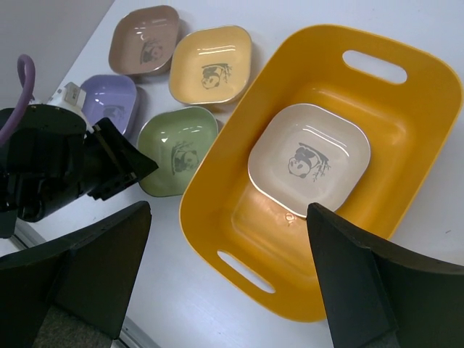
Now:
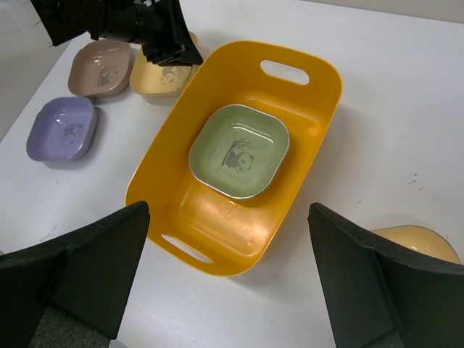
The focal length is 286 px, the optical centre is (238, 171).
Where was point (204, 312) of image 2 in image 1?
[255, 334]
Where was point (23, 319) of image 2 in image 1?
on the gripper
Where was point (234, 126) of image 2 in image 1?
[301, 128]
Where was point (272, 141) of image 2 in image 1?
[345, 151]
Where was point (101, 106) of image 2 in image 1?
[143, 87]
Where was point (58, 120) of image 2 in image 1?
[97, 100]
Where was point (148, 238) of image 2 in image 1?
[206, 263]
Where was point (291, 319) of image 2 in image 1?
out of view
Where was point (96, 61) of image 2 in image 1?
[138, 33]
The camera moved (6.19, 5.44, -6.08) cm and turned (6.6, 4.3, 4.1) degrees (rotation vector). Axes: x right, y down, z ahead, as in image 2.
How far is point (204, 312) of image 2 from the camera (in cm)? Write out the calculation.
Same point in image 1: (255, 334)
Lens distortion: small
Without the rotation = (255, 334) rotated by (-6.6, -4.3, -4.1) degrees = (248, 379)
Disparity in y = 379 − 312 = 67 px
Pixels from centre = 379 − 171 = 208 px
Depth = (focal length × move down − pixels from centre × move ahead) / disparity = (286 × 5.44 − 208 × (-6.08)) / 67 = (1555.84 − (-1264.64)) / 67 = 2820.48 / 67 = 42.1 cm
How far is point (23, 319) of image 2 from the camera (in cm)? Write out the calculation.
Same point in image 1: it moves with the camera, so can't triangulate
Depth ≈ 6.4 cm
